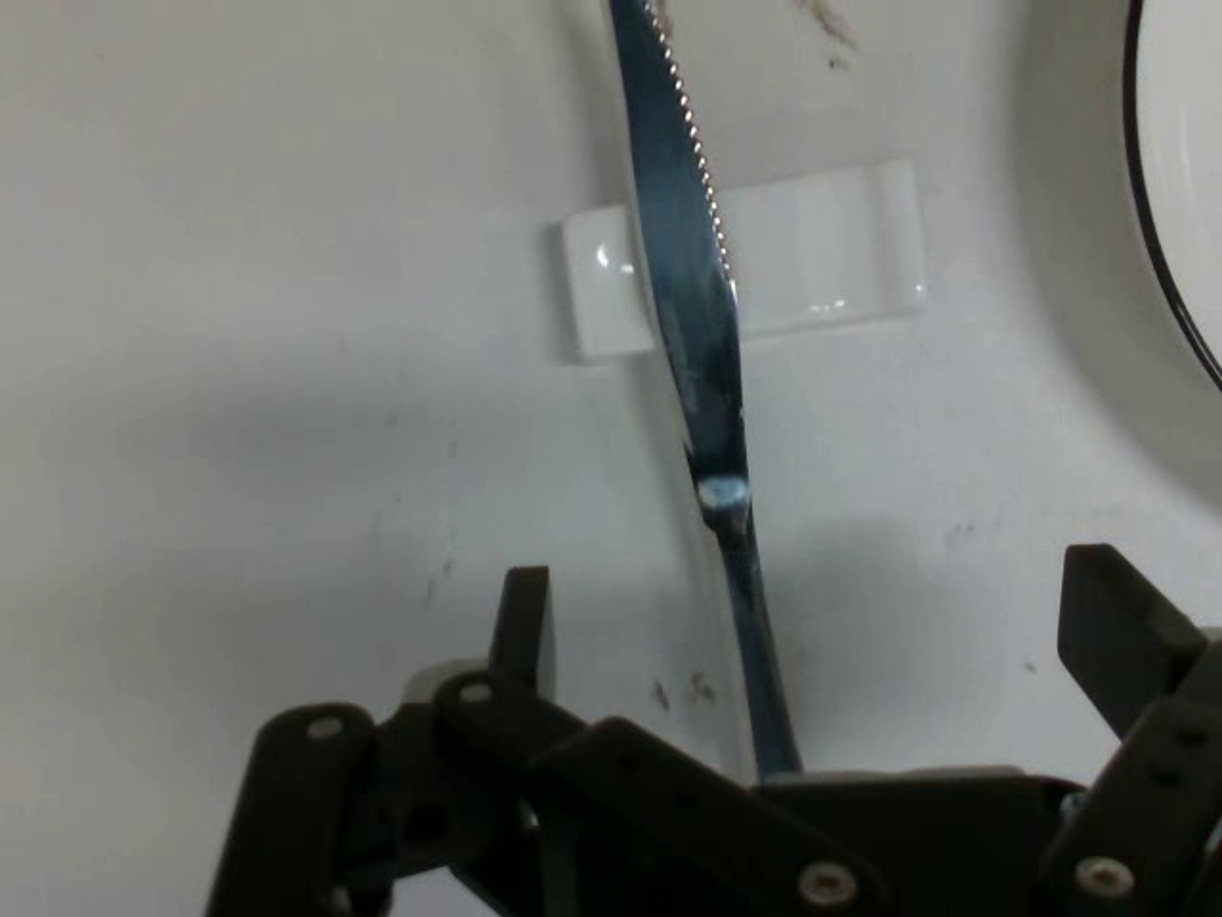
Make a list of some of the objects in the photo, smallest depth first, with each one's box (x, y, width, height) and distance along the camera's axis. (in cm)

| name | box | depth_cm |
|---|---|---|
| white plate | [1125, 0, 97, 388] | 21.9 |
| silver table knife | [609, 0, 193, 778] | 23.8 |

